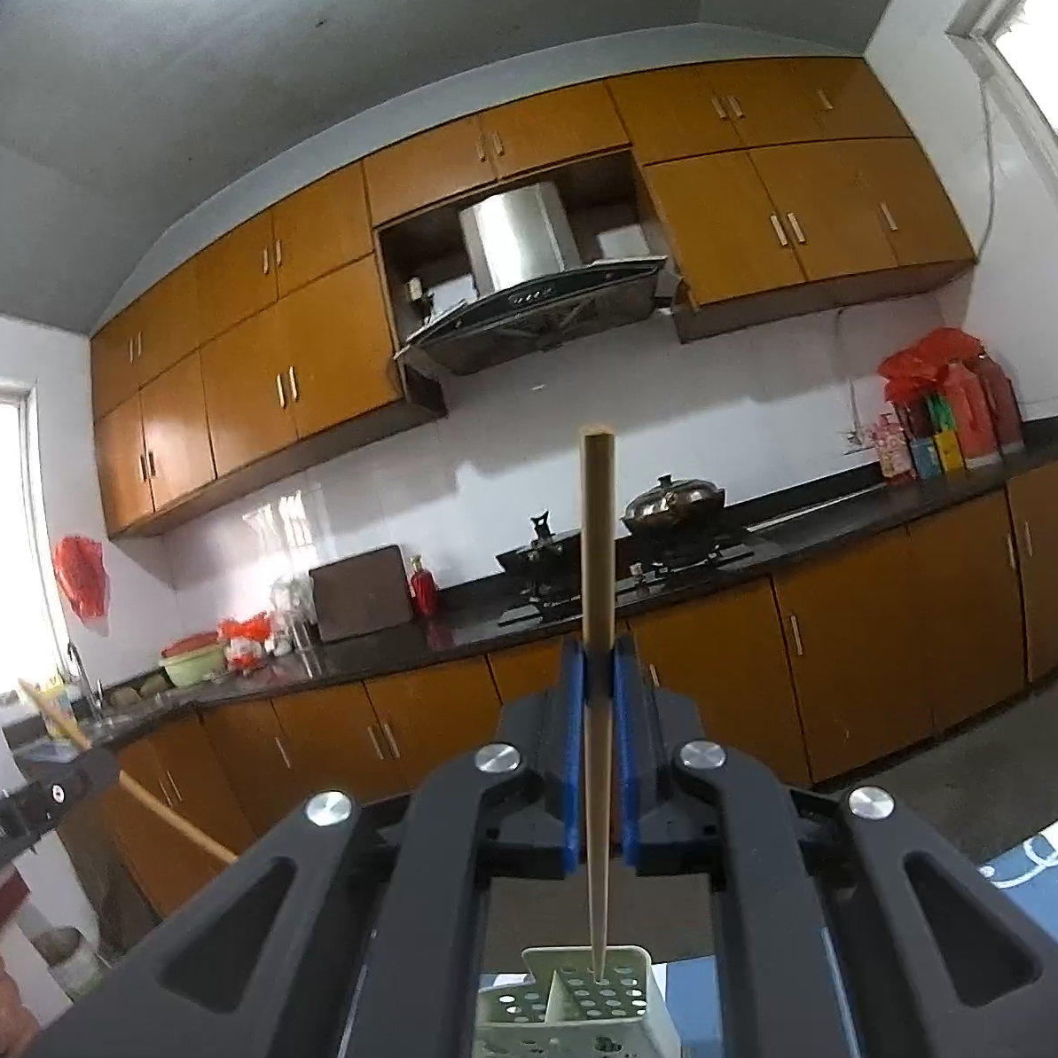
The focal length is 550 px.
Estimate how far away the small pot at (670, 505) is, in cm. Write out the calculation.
Actual span: about 15.8 cm
Edges: (669, 475), (677, 529)
Apparent span = sqrt((677 - 669)^2 + (529 - 475)^2) = 55 px
Distance from the camera = focal length * actual span / apparent span = 550 * 15.8 / 55 = 158.0 cm
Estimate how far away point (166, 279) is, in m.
1.571
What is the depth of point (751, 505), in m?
1.848
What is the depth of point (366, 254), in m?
1.522
